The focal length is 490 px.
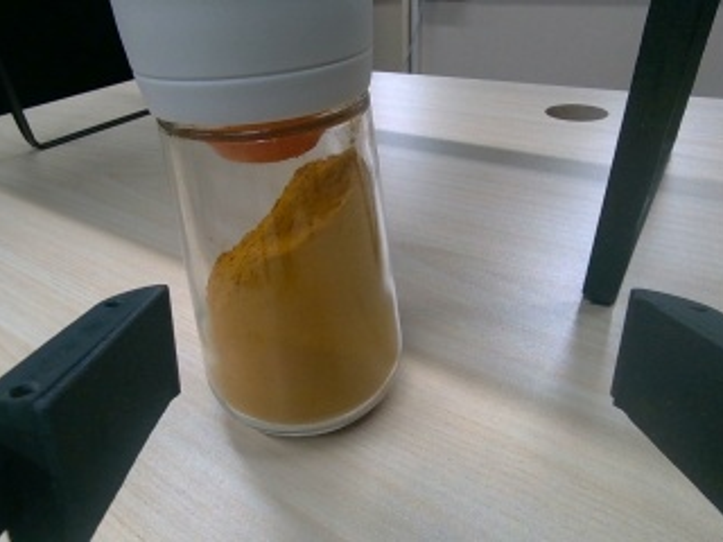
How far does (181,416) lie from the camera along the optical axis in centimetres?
16.5

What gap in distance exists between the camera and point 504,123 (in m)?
0.373

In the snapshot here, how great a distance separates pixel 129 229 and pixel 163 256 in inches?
1.73

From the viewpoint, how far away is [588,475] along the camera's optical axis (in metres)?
0.141

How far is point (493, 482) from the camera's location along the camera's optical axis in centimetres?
14.1

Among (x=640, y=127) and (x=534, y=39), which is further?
(x=534, y=39)

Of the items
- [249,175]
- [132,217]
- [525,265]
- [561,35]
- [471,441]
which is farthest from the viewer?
[561,35]

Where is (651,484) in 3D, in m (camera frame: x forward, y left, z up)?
(0.138, -0.080, -0.059)

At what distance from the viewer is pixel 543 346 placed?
18.3cm

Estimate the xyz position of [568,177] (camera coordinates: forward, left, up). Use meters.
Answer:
(0.291, -0.121, 0.055)

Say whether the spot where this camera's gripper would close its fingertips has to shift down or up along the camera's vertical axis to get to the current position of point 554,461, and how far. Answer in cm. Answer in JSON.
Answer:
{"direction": "down", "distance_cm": 5.0}

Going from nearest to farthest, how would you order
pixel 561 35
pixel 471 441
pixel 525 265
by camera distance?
pixel 471 441
pixel 525 265
pixel 561 35

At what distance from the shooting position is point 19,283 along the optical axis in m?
0.238

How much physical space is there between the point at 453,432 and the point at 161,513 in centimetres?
8.9

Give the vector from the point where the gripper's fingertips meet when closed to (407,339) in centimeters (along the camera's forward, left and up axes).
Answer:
(7.7, -1.2, -2.0)

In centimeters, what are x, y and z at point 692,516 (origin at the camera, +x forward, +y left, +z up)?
(13.0, -8.7, -6.4)

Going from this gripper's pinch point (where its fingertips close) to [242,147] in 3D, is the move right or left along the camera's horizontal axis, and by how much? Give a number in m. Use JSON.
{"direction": "left", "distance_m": 0.033}

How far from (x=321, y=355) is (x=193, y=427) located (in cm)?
5.7

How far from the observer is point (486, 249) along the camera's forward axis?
237 mm

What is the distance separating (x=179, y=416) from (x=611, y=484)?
13.4 cm

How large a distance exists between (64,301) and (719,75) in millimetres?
1578

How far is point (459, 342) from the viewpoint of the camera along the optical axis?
0.187 m

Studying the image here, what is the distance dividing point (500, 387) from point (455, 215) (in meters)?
0.117

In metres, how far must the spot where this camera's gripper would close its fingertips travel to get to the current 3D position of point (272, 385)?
0.051

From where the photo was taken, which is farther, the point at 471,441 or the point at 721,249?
the point at 721,249

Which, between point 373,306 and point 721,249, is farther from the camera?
point 721,249

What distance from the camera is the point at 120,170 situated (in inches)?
13.83
